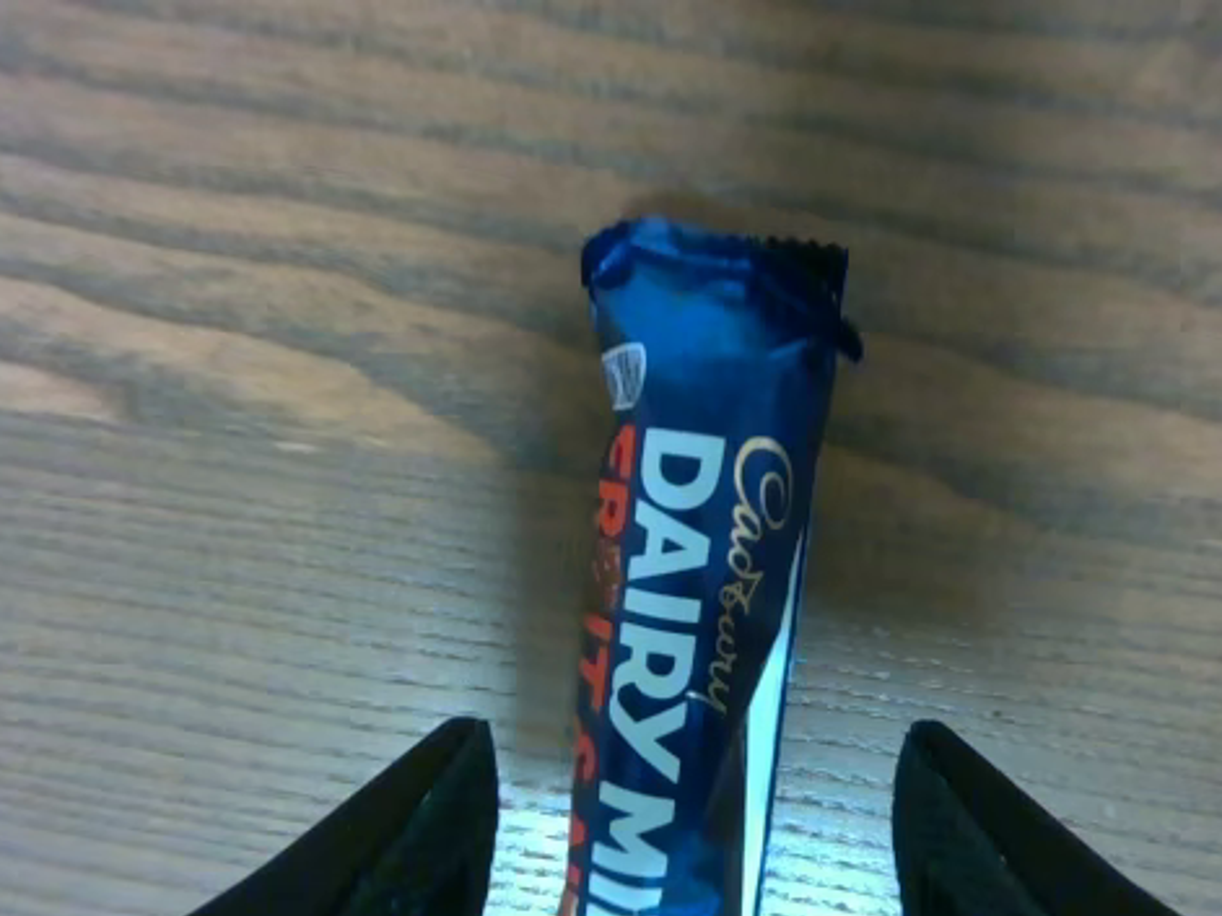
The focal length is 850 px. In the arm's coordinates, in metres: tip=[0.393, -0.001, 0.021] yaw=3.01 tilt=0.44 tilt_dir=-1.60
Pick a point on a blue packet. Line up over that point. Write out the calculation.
Blue packet: at (725, 333)
Spot straight below the gripper: (680, 765)
Offset right in the picture ≈ 0.005 m
Offset up in the picture ≈ 0.049 m
Picture right, in the arm's axes = (cos(yaw), sin(yaw)) = (cos(3.01), sin(3.01)) = (-0.991, 0.131)
Picture up, in the arm's axes = (-sin(yaw), cos(yaw)) = (-0.131, -0.991)
Move = offset right × picture right + offset up × picture up = 0.005 × (-0.991, 0.131) + 0.049 × (-0.131, -0.991) = (-0.011, -0.048) m
New position = tip + move = (0.393, -0.001) + (-0.011, -0.048) = (0.382, -0.049) m
Length of the move = √((-0.011)² + (-0.048)²) = 0.049 m
Lined up before moving (within 0.02 m)? 0.049 ≥ 0.02, so no
